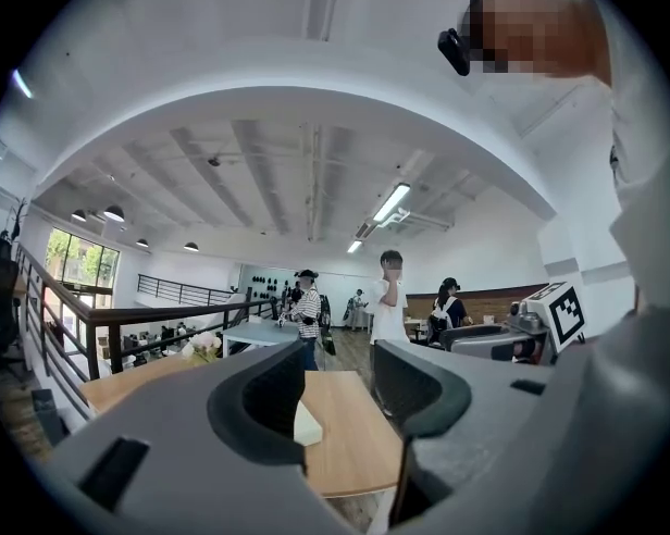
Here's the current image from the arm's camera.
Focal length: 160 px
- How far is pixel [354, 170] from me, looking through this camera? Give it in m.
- 2.770 m
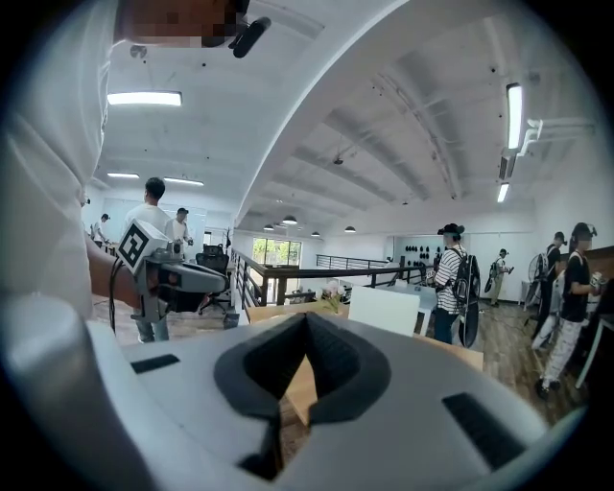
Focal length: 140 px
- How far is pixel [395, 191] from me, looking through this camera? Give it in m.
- 5.017 m
